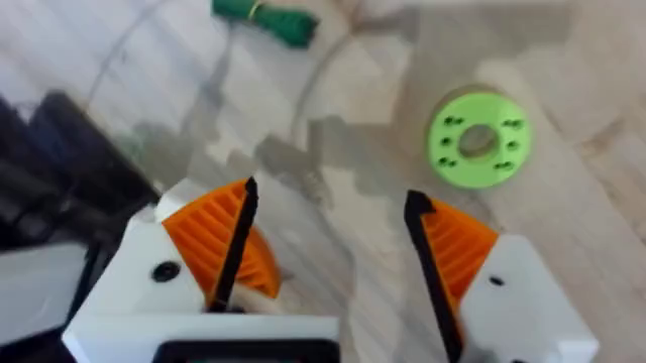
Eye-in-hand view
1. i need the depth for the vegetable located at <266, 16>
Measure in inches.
12.9 inches, roughly.
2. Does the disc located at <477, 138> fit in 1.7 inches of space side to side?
no
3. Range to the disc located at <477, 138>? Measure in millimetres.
Roughly 350 millimetres.
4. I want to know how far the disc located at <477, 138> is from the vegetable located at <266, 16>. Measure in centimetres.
That's roughly 22.4 centimetres.
